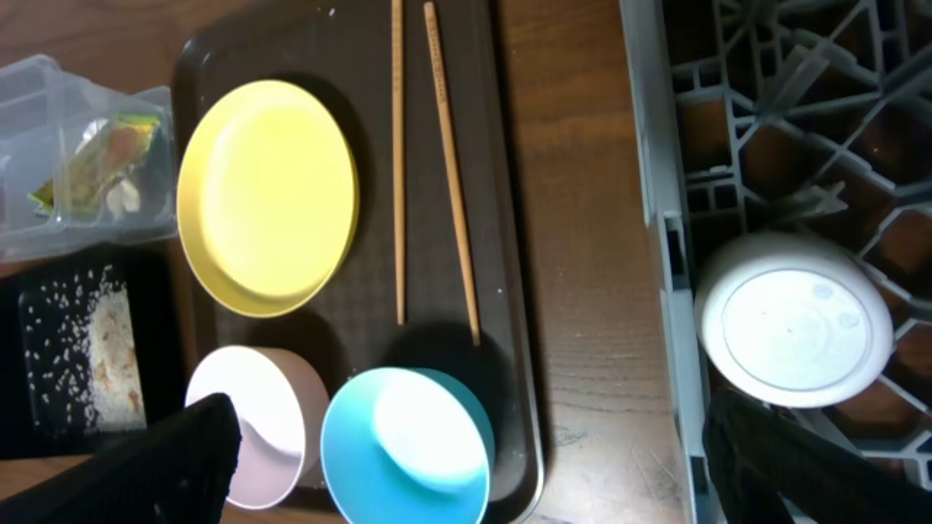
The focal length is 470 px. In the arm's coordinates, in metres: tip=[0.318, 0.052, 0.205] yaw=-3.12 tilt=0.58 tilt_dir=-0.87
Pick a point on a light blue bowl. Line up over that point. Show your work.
Light blue bowl: pixel (405, 437)
Where the gripper would land: (596, 321)
Offset right in the picture ≈ -0.134 m
Offset up in the picture ≈ -0.090 m
Picture right, in the arm's axes = (cos(yaw), sin(yaw)) = (cos(-3.12), sin(-3.12)) = (-1.000, -0.022)
Picture up, in the arm's axes = (-sin(yaw), cos(yaw)) = (0.022, -1.000)
Move = offset right · picture right + offset up · picture up = -0.134 · (-1.000, -0.022) + (-0.090) · (0.022, -1.000) = (0.132, 0.093) m
Goal = tip + move = (0.318, 0.052) + (0.132, 0.093) = (0.450, 0.145) m
Distance to move = √(0.132² + 0.093²) = 0.161 m
Lined up before moving (within 0.02 m)? 0.161 ≥ 0.02, so no
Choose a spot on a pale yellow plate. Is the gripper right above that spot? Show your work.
Pale yellow plate: pixel (267, 181)
Where the gripper would land: (596, 321)
Offset right in the picture ≈ -0.259 m
Offset up in the picture ≈ 0.104 m
Picture right, in the arm's axes = (cos(yaw), sin(yaw)) = (cos(-3.12), sin(-3.12)) = (-1.000, -0.022)
Picture up, in the arm's axes = (-sin(yaw), cos(yaw)) = (0.022, -1.000)
Move = offset right · picture right + offset up · picture up = -0.259 · (-1.000, -0.022) + 0.104 · (0.022, -1.000) = (0.261, -0.098) m
Goal = tip + move = (0.318, 0.052) + (0.261, -0.098) = (0.579, -0.046) m
Distance to move = √(0.261² + (-0.098)²) = 0.279 m
Lined up (within 0.02 m)? 0.279 ≥ 0.02, so no
